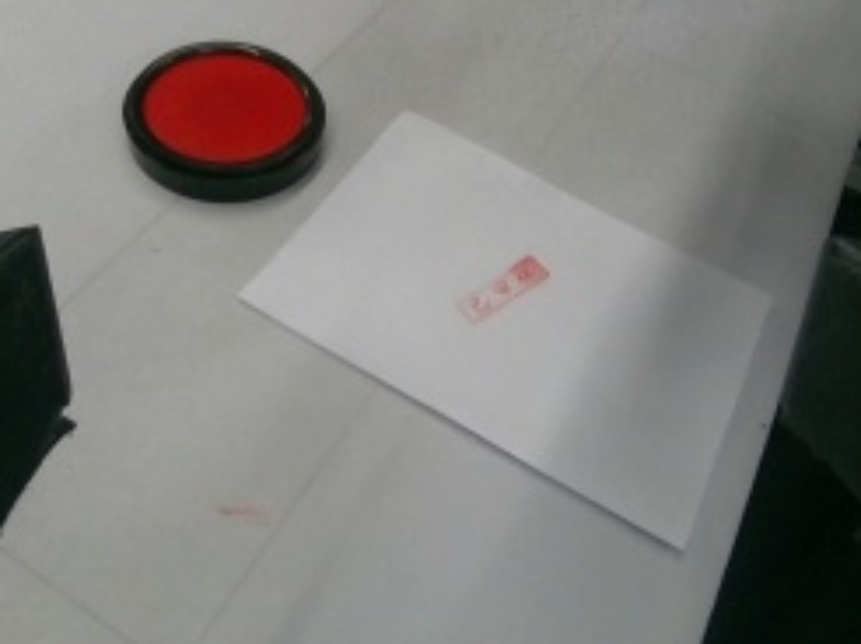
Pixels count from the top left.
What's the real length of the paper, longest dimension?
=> 147 mm
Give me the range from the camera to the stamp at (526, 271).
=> 255 mm
